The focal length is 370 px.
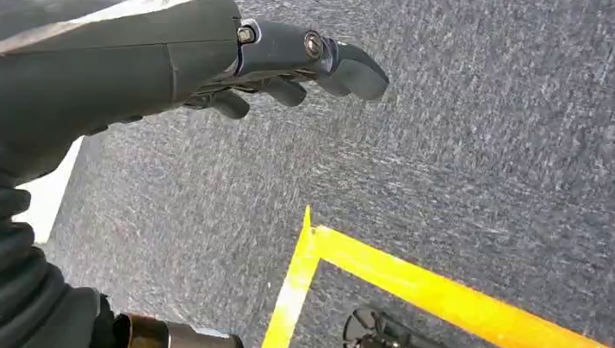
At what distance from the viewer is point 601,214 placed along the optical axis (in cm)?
51.2

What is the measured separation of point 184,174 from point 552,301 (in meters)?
0.908

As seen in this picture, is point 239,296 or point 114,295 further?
point 114,295

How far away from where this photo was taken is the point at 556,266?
1.728 ft

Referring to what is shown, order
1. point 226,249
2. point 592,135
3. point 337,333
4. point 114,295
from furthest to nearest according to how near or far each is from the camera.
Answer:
point 114,295, point 226,249, point 337,333, point 592,135

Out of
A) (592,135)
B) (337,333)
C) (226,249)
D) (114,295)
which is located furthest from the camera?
(114,295)

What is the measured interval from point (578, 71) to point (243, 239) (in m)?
0.712

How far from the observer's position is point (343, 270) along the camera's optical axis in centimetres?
71.1

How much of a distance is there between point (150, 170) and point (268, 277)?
24.39 inches

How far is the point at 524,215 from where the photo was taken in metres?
0.560

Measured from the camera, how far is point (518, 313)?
541 mm

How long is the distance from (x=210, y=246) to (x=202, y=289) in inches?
4.34

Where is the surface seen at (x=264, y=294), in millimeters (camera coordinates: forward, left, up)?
(808, 95, -266)

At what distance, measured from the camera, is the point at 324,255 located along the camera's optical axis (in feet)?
2.430

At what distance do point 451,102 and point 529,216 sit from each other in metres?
0.226

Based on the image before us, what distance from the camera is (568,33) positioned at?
57.7 centimetres

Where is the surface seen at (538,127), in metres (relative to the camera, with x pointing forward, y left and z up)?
(0.573, -0.351, 0.070)

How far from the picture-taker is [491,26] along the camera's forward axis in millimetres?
642

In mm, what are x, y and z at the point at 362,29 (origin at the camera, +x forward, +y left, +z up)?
(793, -115, 308)

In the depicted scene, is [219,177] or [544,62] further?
[219,177]

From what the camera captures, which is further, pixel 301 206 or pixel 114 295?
pixel 114 295

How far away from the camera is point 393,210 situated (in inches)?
26.67

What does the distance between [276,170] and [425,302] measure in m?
0.425
